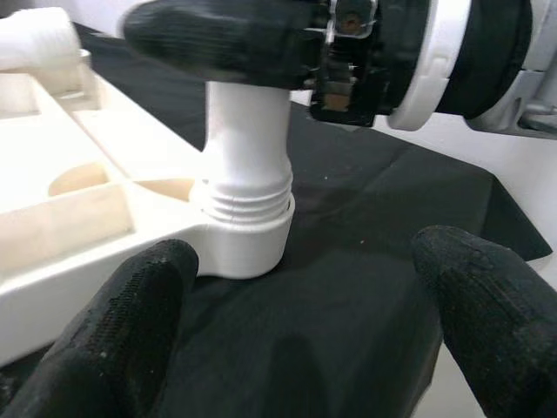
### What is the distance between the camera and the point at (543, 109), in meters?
0.121 m

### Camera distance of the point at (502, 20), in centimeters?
10.5 cm

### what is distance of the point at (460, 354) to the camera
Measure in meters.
0.075 m

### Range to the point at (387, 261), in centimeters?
22.6 cm

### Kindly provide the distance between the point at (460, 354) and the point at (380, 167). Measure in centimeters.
28.2 cm

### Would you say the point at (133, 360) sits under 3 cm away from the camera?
no

